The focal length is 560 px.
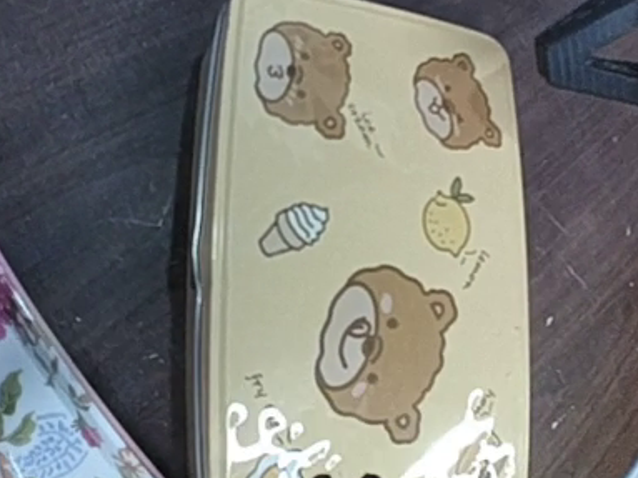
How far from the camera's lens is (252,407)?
0.16m

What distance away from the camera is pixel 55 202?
0.19 m

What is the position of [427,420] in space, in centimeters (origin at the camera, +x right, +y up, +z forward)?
(3.6, -6.1, 17.9)

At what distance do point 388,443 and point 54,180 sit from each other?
0.15 m

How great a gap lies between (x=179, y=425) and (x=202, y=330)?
5.8cm

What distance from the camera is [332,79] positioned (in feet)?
0.60

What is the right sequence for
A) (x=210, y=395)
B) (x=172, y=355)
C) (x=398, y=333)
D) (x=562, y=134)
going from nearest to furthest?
(x=210, y=395) → (x=398, y=333) → (x=172, y=355) → (x=562, y=134)

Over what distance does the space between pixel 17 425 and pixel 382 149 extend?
0.16 m

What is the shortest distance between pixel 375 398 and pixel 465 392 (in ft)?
0.11

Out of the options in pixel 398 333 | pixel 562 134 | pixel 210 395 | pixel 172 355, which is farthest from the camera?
pixel 562 134

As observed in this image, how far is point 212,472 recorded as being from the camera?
15.2 centimetres

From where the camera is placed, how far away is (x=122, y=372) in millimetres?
193

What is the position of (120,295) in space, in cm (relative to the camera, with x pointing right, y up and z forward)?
(-7.2, -2.1, 19.6)

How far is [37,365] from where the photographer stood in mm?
174

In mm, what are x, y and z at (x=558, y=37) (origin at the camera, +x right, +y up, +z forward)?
(77, 64, 160)

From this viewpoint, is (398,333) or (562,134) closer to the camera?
(398,333)

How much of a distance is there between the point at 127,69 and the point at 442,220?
0.13 meters

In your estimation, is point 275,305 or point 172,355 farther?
point 172,355

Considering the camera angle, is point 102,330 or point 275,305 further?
point 102,330

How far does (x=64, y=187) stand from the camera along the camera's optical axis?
7.59 inches

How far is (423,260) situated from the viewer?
0.19 metres

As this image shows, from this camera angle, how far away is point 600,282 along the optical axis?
286 mm
